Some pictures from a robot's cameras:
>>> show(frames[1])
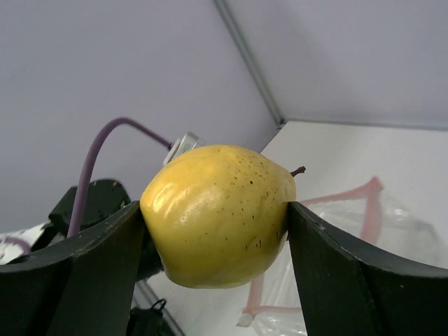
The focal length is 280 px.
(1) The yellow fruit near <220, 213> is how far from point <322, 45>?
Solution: 73.9 cm
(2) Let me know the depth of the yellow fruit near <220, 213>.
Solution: 11.5 cm
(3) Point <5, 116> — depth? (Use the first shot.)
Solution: 59.1 cm
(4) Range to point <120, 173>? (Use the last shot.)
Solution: 75.6 cm
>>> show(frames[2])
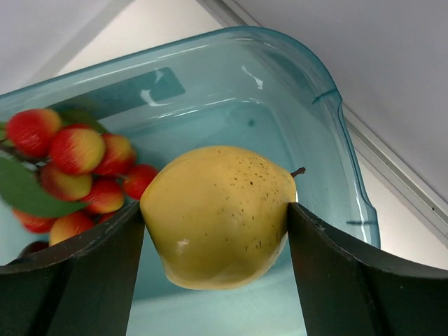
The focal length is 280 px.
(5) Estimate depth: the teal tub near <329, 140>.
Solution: 21.3 cm
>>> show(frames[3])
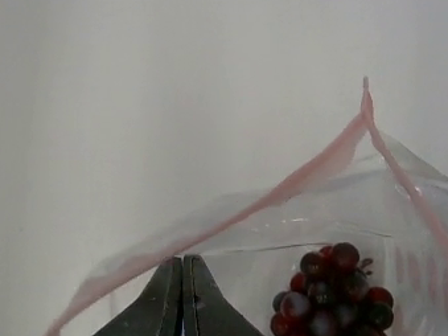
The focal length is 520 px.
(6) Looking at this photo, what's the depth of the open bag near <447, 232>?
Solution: 38.4 cm
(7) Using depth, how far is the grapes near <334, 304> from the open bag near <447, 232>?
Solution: 10.5 cm
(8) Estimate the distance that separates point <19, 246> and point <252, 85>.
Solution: 26.8 cm
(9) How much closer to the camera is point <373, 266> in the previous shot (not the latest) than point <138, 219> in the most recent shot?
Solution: 39.2 cm
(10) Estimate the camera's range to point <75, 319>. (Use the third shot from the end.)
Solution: 7.3 cm
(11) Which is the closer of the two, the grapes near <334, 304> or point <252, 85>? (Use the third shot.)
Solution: The grapes near <334, 304>
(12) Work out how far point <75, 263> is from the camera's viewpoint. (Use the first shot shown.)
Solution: 7.2 cm
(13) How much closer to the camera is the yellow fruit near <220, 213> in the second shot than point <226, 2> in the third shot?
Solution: 37.6 cm
